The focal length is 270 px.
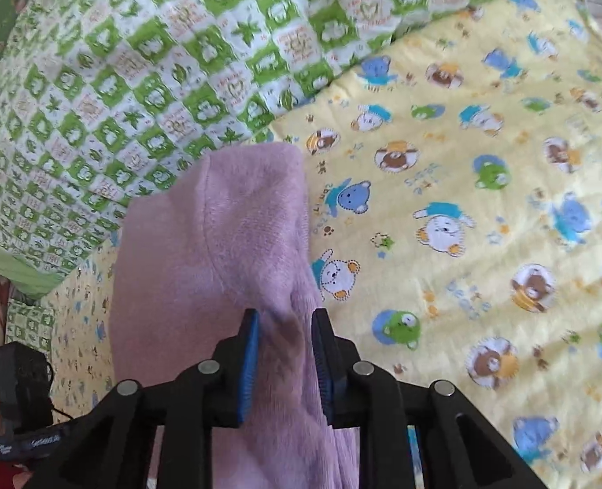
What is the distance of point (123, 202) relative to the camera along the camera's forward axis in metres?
0.329

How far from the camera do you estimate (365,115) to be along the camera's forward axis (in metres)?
0.208

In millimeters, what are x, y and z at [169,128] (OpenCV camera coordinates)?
(-140, -127, 251)

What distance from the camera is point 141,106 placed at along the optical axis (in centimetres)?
22.4

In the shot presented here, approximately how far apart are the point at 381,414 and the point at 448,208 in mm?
126

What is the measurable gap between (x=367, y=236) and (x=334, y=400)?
0.370ft

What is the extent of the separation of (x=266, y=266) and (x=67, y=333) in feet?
1.798

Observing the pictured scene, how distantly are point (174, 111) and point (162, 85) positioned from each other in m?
0.033

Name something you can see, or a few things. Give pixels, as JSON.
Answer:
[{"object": "garment", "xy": [216, 239]}]

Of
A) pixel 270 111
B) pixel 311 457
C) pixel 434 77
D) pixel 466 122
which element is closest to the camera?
pixel 311 457

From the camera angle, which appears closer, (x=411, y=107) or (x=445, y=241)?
(x=445, y=241)

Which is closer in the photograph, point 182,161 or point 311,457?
point 311,457

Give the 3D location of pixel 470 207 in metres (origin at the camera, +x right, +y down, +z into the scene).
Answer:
(0.100, -0.022, 0.137)

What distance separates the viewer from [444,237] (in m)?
0.141

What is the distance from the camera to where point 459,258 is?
13.5 centimetres

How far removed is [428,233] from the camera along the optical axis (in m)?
0.147

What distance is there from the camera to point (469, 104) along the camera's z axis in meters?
0.157

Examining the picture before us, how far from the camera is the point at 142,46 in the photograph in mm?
168
